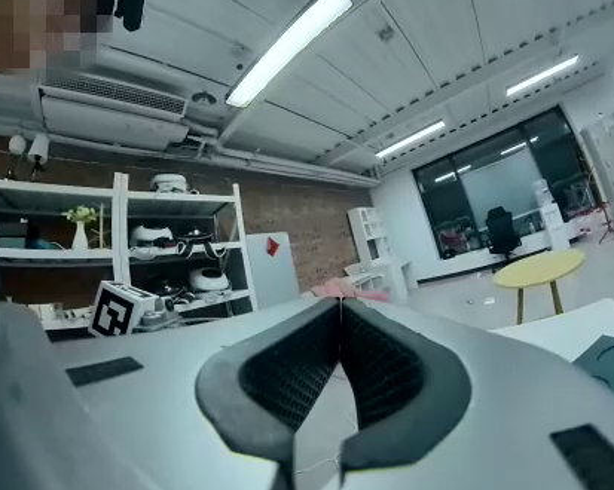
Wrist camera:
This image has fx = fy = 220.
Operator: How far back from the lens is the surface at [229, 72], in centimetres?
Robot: Maybe 165.8 centimetres.
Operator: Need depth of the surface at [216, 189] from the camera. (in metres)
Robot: Estimated at 2.780 metres.
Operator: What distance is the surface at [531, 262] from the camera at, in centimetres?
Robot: About 112.0 centimetres from the camera.
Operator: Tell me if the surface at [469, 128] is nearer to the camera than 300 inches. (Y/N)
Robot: Y.
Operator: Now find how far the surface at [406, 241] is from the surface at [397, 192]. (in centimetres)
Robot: It comes to 117.7 centimetres.
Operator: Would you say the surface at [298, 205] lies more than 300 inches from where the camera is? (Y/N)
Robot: N.
